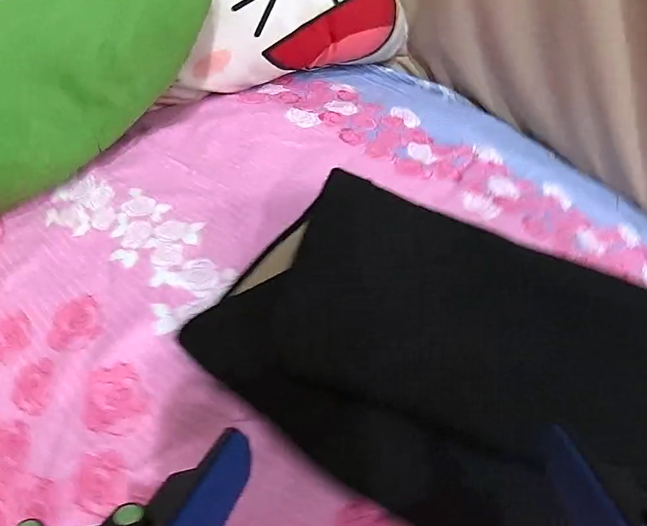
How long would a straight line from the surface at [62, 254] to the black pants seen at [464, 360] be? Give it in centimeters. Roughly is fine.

26

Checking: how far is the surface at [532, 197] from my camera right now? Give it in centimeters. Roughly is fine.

38

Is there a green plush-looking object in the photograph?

Yes, there is.

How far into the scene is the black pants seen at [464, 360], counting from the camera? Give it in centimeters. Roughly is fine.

20

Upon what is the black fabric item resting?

The black fabric item is resting on a floral bedsheet.

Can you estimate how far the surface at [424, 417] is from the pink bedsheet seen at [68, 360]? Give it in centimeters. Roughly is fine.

19

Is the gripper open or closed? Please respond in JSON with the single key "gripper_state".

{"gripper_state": "open"}

